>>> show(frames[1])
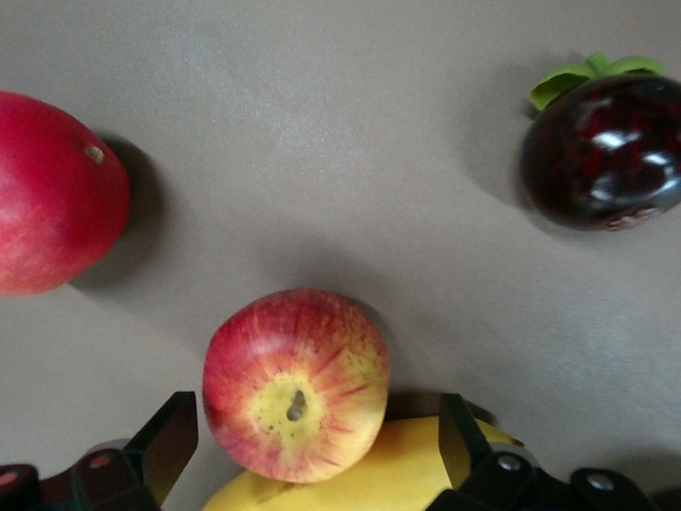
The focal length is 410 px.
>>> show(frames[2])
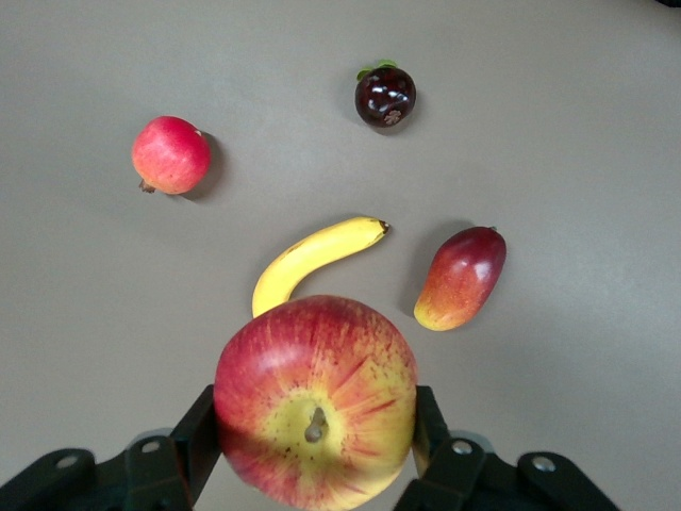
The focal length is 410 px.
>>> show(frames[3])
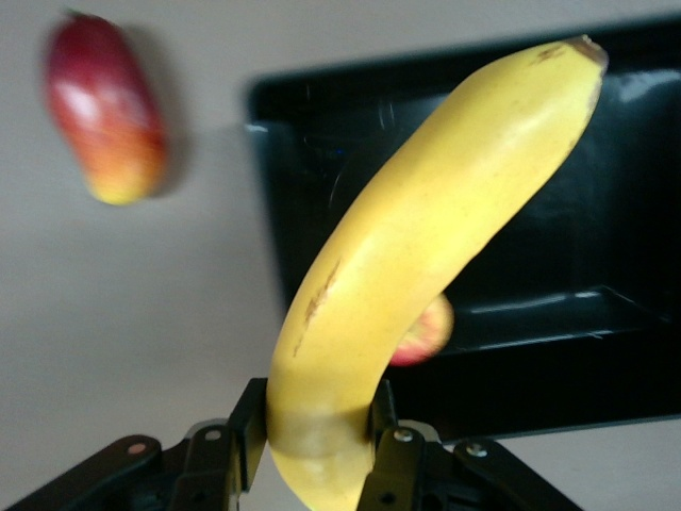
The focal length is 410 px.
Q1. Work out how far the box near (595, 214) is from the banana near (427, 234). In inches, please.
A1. 11 inches

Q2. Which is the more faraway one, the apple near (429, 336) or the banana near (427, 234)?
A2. The apple

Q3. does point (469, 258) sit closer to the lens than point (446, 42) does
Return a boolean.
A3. True

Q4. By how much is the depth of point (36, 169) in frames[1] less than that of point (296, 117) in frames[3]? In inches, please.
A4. 6 inches

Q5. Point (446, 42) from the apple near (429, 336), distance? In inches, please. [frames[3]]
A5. 8 inches

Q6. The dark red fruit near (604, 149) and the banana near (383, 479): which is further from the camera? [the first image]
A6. The banana

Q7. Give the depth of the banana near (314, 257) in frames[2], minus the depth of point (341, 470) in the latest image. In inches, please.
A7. 12 inches

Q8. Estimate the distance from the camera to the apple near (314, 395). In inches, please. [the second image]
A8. 5 inches

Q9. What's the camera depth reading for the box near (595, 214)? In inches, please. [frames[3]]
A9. 13 inches

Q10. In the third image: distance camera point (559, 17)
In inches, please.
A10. 11 inches

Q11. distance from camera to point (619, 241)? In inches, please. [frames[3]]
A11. 13 inches

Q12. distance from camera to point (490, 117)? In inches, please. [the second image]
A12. 17 inches

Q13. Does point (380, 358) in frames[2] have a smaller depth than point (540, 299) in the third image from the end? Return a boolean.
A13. True

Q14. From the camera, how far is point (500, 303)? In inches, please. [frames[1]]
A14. 8 inches

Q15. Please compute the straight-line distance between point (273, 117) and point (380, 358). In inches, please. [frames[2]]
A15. 15 inches

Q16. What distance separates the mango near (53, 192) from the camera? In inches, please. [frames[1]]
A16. 6 inches

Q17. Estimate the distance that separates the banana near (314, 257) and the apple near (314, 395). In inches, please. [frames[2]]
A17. 12 inches

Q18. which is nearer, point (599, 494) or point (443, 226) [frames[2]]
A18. Point (599, 494)

